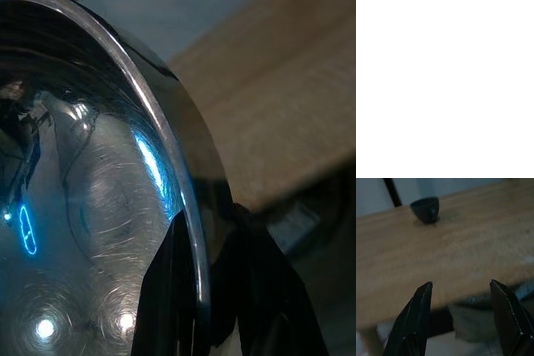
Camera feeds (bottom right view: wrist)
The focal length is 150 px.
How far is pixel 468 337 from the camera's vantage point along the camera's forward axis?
0.803 m

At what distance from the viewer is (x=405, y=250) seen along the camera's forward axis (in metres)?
0.366

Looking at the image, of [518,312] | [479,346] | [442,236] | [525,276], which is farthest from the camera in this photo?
[479,346]

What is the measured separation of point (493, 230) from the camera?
1.107 ft

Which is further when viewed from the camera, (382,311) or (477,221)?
(477,221)

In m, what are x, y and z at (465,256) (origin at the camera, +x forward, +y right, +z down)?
(0.281, 0.039, -0.019)

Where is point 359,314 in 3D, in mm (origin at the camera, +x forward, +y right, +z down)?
(224, -125, 70)

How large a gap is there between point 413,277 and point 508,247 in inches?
7.02

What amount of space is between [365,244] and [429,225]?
0.669 feet

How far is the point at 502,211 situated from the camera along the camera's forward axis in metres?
0.414

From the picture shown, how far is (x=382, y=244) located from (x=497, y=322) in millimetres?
407

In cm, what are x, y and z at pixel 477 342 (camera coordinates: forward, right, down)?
(82.3, 17.8, 41.0)

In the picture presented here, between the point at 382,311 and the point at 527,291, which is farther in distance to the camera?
the point at 527,291

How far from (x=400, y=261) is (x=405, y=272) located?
0.155 feet

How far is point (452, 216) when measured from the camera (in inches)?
18.47

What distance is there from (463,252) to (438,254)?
0.173 ft

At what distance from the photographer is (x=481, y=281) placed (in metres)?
0.220

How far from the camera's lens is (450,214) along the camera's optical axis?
49.4cm

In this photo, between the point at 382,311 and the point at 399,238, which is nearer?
the point at 382,311

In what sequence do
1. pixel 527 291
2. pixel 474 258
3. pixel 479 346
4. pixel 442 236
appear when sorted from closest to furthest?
pixel 474 258, pixel 442 236, pixel 527 291, pixel 479 346

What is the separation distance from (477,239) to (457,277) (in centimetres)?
12.1

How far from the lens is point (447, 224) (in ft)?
1.406

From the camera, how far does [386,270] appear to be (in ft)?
1.012
